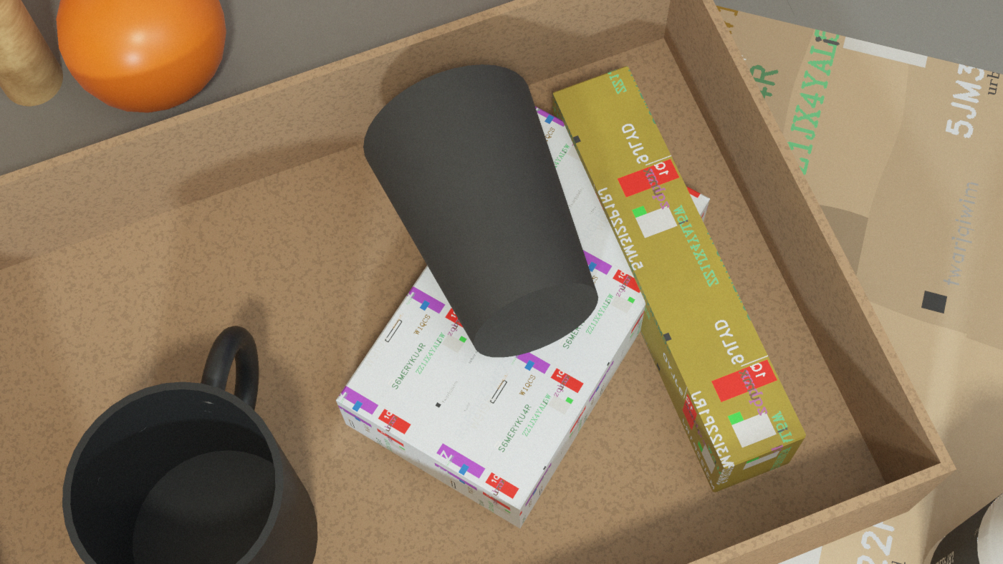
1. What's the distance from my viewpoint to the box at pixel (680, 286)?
Somewhere near 61.1 centimeters.
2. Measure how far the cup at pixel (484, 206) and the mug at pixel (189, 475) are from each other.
Straight line: 18.1 centimeters.
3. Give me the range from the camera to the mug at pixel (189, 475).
The mug at pixel (189, 475) sits about 62.6 centimeters away.
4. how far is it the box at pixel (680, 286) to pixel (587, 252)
My estimate is 4.4 centimeters.
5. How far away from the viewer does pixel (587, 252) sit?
62.4 centimeters or so.
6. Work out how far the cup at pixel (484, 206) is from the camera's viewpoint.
The cup at pixel (484, 206) sits about 57.3 centimeters away.
